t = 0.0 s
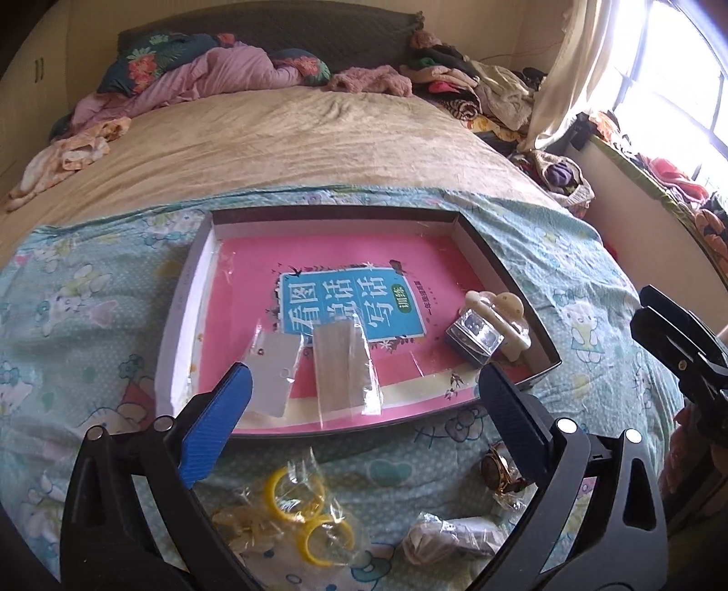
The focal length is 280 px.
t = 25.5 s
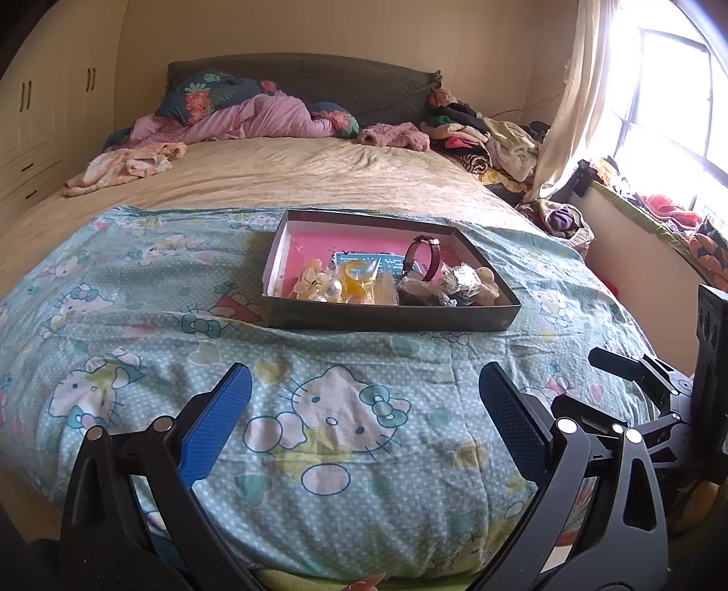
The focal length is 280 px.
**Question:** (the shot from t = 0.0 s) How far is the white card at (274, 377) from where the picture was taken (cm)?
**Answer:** Around 17.6 cm.

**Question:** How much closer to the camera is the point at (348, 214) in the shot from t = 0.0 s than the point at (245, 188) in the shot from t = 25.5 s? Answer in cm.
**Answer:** 28.5 cm.

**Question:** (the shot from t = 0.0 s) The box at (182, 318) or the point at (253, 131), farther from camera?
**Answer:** The point at (253, 131).

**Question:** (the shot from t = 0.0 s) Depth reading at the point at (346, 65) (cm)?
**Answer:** Around 136.9 cm.

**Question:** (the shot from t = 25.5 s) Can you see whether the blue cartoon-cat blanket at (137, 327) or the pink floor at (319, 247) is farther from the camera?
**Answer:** The pink floor.

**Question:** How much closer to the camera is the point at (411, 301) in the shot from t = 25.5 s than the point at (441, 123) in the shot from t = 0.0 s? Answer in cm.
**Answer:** 53.0 cm.

